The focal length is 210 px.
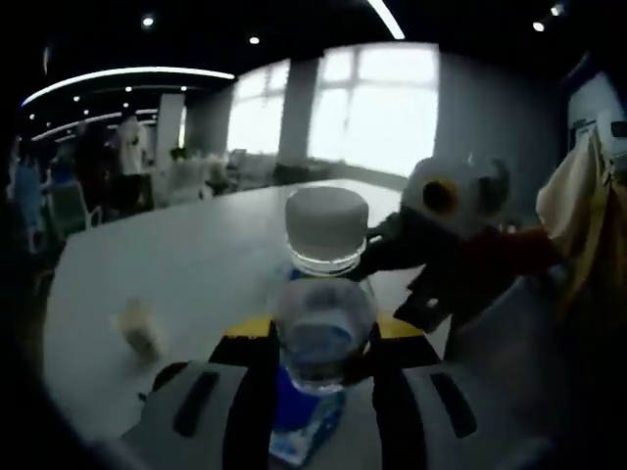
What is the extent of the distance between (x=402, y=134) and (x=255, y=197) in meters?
1.856

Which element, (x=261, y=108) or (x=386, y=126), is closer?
(x=386, y=126)

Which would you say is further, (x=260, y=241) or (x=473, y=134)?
(x=473, y=134)

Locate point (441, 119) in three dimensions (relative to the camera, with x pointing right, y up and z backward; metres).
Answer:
(1.304, 1.201, -1.767)

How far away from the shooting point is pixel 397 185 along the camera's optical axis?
2.244m

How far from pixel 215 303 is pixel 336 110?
2.757 meters

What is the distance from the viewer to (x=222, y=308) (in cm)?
34.3

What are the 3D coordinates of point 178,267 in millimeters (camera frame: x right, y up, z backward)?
(-359, -95, -427)

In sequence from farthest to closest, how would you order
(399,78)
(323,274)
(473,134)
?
1. (399,78)
2. (473,134)
3. (323,274)

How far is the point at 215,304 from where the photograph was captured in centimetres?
34.9

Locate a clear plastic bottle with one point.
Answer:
(321, 323)

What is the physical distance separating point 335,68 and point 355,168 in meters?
1.540

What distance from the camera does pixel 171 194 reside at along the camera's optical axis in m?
1.695

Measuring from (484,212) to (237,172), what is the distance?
294.7cm

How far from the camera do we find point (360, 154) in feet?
7.997

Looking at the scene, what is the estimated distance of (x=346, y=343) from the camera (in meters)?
0.077

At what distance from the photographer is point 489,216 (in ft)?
0.377

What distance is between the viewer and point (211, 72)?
8.745ft
